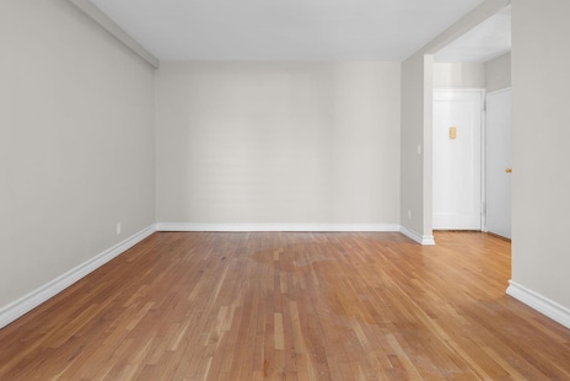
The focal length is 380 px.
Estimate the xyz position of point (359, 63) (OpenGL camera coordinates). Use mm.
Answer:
(1206, 2074, -6087)

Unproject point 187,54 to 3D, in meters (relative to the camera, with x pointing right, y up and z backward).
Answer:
(-1.49, 2.07, -5.65)

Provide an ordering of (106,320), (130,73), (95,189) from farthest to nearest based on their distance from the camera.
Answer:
(130,73) → (95,189) → (106,320)

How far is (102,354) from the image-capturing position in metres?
2.34

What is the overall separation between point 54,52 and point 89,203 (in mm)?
1533

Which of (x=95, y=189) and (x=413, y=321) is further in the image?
(x=95, y=189)

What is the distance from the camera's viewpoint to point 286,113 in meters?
6.16

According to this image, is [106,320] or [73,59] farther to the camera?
[73,59]

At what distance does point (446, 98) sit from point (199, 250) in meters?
4.53

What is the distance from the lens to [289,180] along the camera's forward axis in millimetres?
6261

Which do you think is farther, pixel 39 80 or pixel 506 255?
pixel 506 255

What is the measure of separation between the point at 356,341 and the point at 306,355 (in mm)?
387

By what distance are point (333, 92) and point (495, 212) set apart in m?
3.18

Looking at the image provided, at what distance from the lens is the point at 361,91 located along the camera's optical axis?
20.1ft

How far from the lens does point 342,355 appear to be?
2342 mm

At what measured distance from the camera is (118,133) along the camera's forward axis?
186 inches

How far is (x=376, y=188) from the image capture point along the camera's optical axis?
6.24 m

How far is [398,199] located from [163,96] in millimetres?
4195

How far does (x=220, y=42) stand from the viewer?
16.4ft

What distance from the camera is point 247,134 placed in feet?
20.3

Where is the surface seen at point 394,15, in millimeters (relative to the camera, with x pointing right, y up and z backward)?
(1194, 1907, -4043)

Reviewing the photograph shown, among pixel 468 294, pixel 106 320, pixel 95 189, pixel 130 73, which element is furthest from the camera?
pixel 130 73

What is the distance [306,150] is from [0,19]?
172 inches
